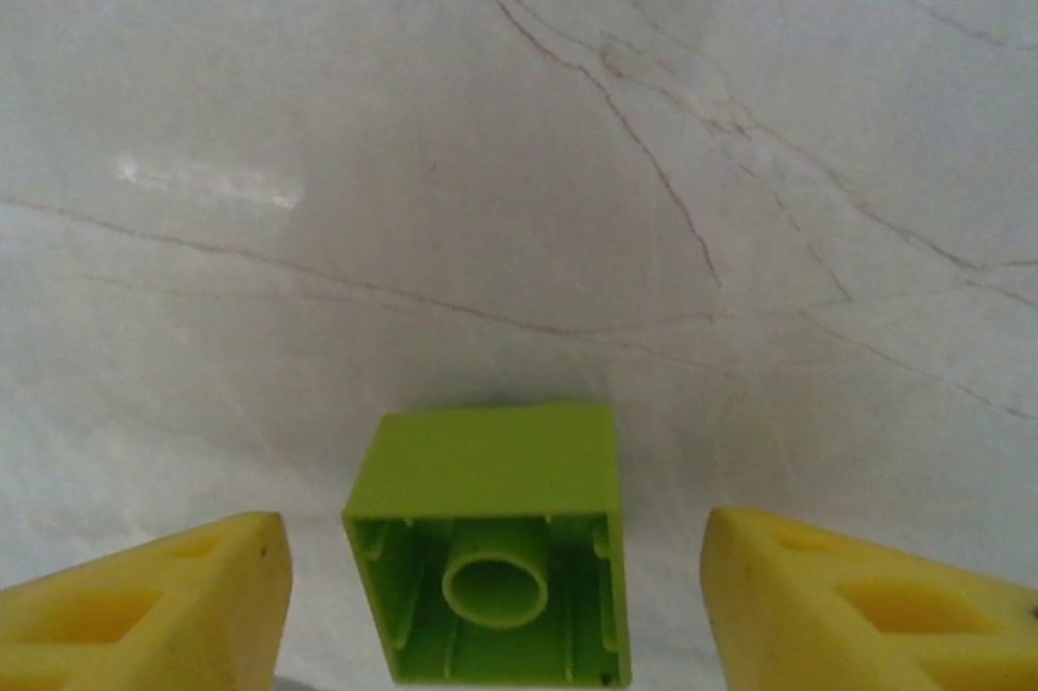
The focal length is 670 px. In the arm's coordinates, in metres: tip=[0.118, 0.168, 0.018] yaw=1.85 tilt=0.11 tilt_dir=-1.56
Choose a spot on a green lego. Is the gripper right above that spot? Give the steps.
Green lego: pixel (491, 537)
Spot straight below the gripper: (493, 544)
Error right in the picture ≈ 0.001 m
Error up in the picture ≈ 0.010 m
Picture right, in the arm's axes = (cos(yaw), sin(yaw)) = (cos(1.85), sin(1.85)) = (-0.276, 0.961)
Picture up, in the arm's axes = (-sin(yaw), cos(yaw)) = (-0.961, -0.276)
Move = error right × picture right + error up × picture up = 0.001 × (-0.276, 0.961) + 0.010 × (-0.961, -0.276) = (-0.010, -0.002) m
Target = tip + move = (0.118, 0.168) + (-0.010, -0.002) = (0.108, 0.166) m
Length of the move = √((-0.010)² + (-0.002)²) = 0.010 m
Lined up (within 0.02 m)? 0.010 < 0.02, so yes
